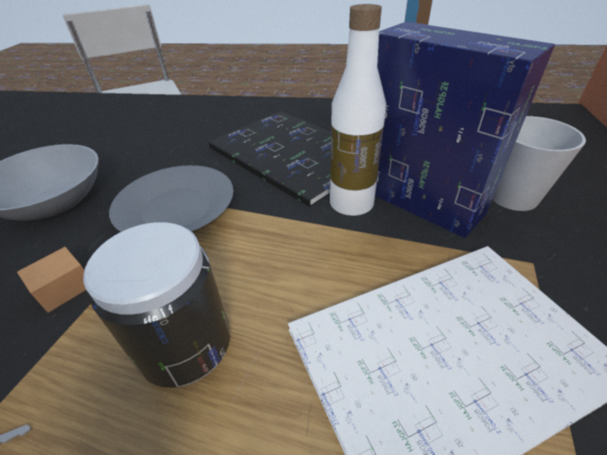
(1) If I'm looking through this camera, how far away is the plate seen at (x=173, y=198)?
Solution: The plate seen at (x=173, y=198) sits about 49.8 centimetres away.
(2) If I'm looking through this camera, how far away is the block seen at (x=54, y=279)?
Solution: The block seen at (x=54, y=279) sits about 35.4 centimetres away.
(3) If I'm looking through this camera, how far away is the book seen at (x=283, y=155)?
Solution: The book seen at (x=283, y=155) sits about 56.2 centimetres away.
